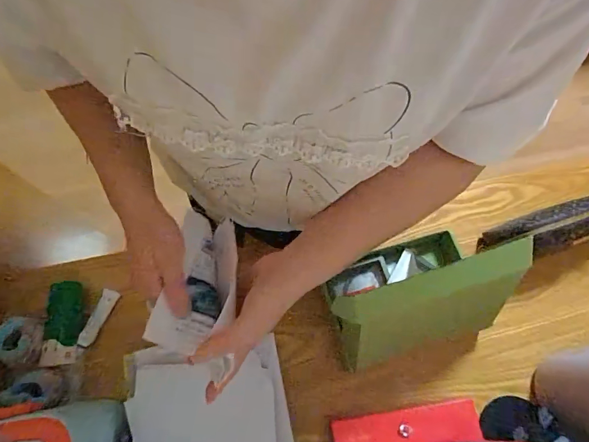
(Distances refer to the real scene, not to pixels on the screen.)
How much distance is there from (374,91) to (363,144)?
45 mm

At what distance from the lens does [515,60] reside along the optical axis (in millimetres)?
233

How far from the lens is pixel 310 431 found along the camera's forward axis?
484mm

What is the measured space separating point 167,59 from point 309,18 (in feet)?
0.305

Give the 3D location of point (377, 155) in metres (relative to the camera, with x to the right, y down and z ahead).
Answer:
(0.063, -0.049, 0.292)

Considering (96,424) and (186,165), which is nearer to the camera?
(186,165)

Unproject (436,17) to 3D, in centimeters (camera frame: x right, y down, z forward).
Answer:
(7.6, -10.9, 20.8)

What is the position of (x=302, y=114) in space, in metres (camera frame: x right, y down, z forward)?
(0.006, -0.074, 0.267)

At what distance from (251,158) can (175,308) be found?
0.152 m

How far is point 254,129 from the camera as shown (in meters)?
0.280

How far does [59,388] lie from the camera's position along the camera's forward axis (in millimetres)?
472

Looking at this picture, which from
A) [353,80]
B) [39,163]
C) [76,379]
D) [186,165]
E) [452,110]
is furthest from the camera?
[39,163]

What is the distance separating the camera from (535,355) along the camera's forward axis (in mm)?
535

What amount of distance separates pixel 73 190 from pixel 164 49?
835 millimetres

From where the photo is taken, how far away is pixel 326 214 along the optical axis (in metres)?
0.381

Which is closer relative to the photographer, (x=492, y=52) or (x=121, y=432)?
(x=492, y=52)

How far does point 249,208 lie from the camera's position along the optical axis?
16.53 inches

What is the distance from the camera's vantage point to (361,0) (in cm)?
20.6

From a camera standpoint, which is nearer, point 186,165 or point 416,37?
point 416,37

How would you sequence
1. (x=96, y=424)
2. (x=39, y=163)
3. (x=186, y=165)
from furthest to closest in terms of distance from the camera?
(x=39, y=163) > (x=96, y=424) > (x=186, y=165)

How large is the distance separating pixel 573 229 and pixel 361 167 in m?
0.436

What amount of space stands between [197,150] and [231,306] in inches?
5.50

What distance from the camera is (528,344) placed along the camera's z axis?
1.769 ft
